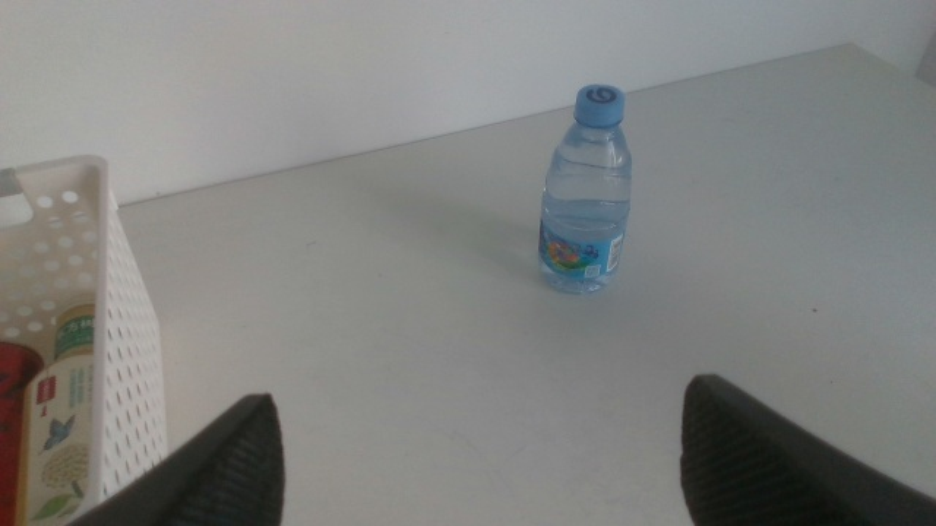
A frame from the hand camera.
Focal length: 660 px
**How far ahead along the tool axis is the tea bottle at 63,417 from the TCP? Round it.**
22 cm.

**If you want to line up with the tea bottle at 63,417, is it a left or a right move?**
Left.

